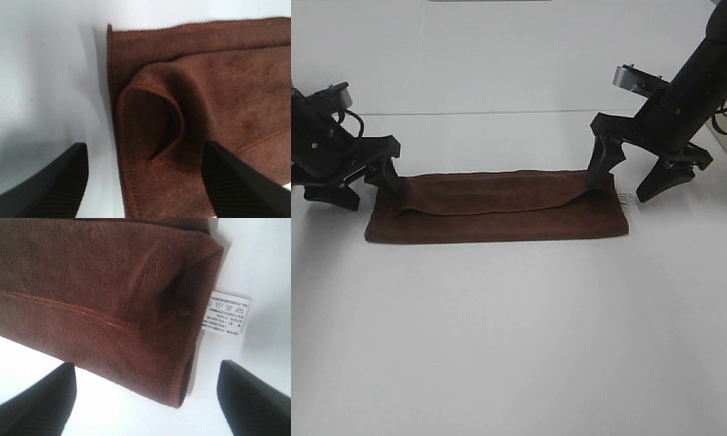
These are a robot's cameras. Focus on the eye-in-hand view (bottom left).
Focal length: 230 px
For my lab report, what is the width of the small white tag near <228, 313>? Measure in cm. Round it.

2 centimeters

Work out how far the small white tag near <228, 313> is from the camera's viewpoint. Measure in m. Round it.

0.14 meters

